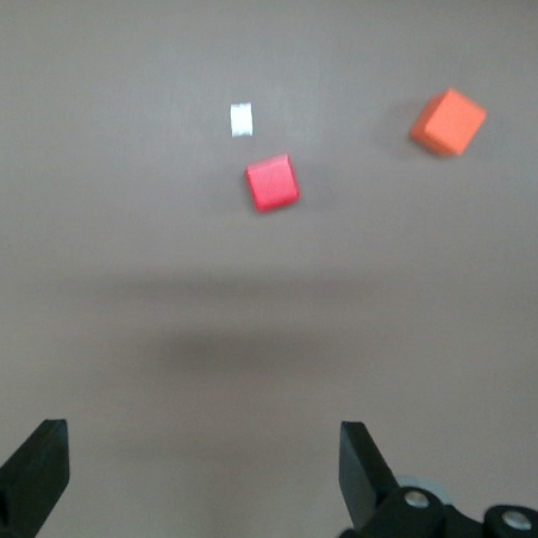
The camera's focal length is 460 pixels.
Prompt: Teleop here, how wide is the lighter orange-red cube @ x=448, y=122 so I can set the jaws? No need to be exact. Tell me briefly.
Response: 6 cm, roughly.

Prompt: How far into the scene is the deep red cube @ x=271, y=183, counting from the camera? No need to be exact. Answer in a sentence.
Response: It's about 50 cm away.

